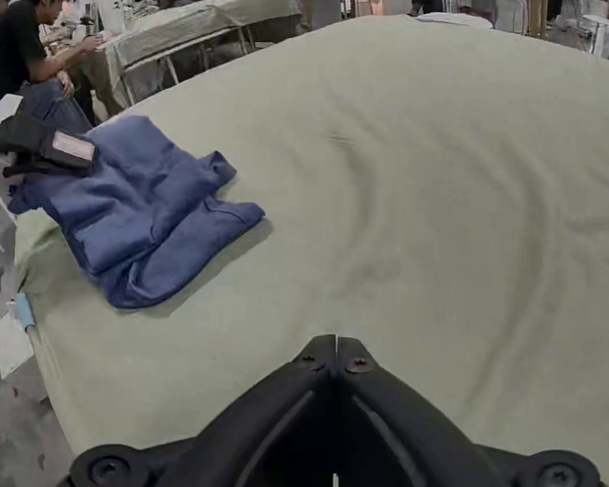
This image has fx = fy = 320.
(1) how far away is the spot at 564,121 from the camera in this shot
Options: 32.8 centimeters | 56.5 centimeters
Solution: 32.8 centimeters
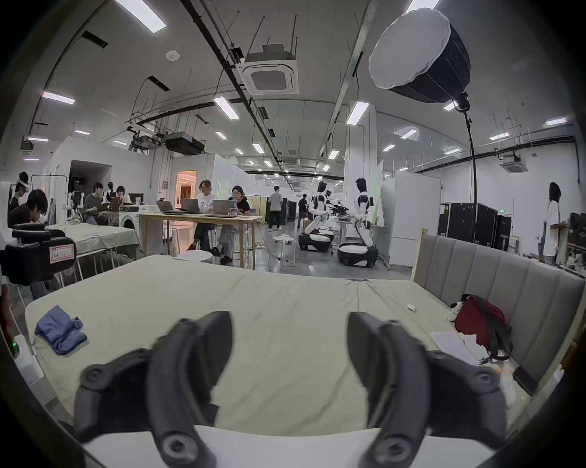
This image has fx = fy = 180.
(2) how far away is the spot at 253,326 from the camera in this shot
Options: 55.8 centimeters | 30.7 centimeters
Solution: 55.8 centimeters
